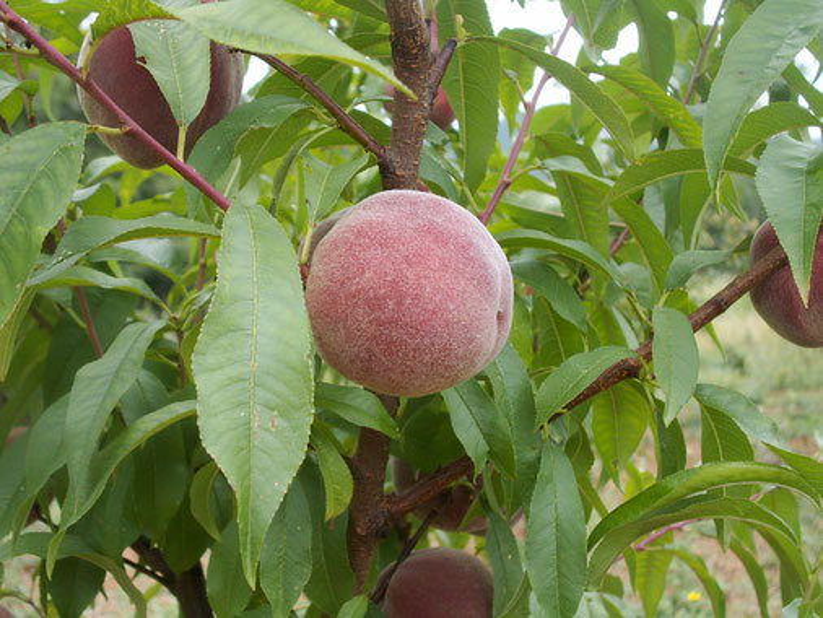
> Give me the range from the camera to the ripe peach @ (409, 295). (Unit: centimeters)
Roughly 45.5 centimeters.
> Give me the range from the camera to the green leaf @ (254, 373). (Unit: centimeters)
Roughly 38.4 centimeters.
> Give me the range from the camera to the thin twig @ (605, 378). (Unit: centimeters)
Roughly 55.9 centimeters.
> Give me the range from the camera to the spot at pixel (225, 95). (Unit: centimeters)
Roughly 57.2 centimeters.
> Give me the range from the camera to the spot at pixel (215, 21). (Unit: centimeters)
Roughly 38.9 centimeters.
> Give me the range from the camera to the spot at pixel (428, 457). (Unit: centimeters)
Roughly 63.9 centimeters.
